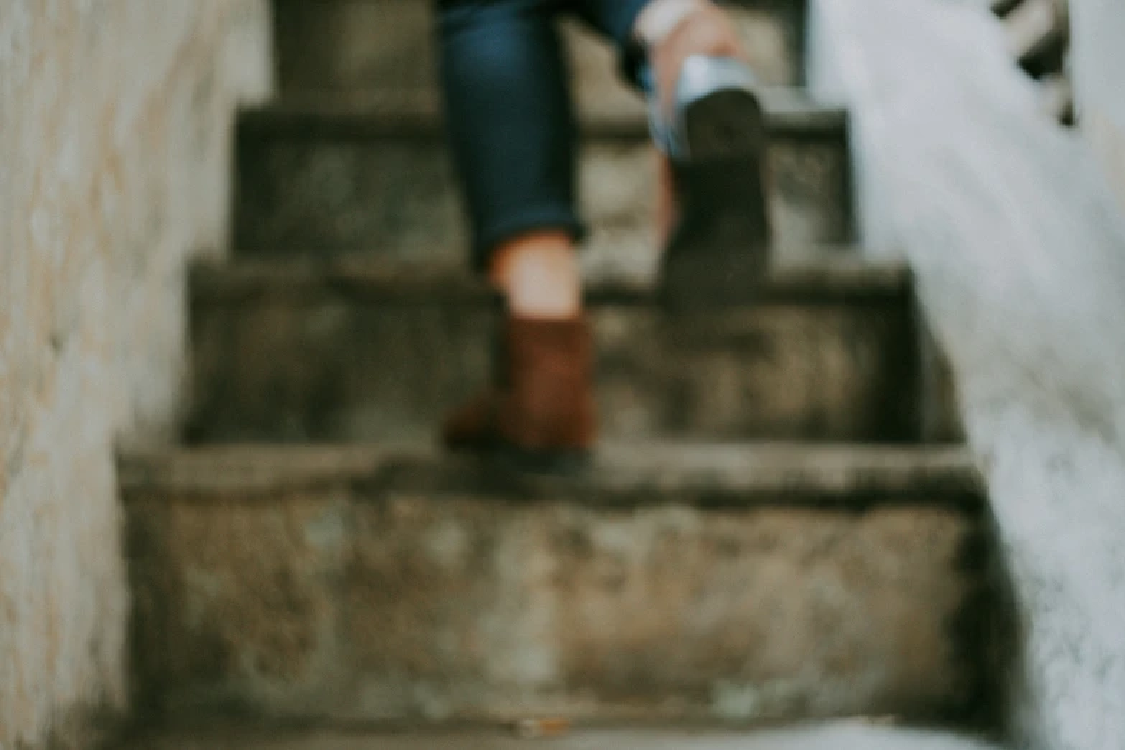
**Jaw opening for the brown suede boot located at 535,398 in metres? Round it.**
0.1 m

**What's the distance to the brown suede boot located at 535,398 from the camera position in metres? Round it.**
1.4 m

